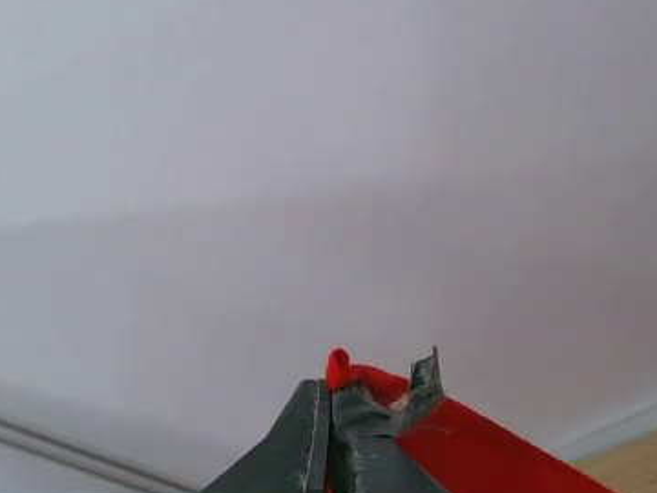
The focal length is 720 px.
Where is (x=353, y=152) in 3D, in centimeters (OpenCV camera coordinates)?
(1.9, -7.0, 55.2)

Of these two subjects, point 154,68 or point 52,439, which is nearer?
point 154,68

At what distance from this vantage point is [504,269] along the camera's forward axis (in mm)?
620

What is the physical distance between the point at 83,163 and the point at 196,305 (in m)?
0.182

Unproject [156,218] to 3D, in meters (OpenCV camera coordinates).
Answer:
(-0.148, -0.023, 0.624)

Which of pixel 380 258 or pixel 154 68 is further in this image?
pixel 380 258

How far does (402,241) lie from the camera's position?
2.004 ft

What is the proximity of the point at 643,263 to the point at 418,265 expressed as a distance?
0.189 m

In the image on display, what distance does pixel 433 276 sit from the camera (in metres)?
0.635

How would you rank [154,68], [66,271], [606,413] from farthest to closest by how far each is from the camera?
1. [606,413]
2. [66,271]
3. [154,68]

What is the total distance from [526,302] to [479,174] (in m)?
0.154

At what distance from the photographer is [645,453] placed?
73.2 cm

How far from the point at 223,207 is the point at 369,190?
12.4cm

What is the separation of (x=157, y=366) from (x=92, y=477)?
26.3cm

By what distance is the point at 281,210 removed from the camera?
23.66 inches

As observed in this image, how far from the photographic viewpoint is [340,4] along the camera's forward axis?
1.545 ft

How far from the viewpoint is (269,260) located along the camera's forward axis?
0.646 metres

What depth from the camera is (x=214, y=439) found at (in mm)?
884

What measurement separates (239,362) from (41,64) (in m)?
0.362

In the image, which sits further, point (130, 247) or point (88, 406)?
point (88, 406)

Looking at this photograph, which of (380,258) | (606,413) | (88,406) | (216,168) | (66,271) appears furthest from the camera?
(88,406)

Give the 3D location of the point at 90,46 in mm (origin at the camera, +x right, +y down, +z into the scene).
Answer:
(-165, -138, 513)

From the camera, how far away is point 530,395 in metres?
0.745
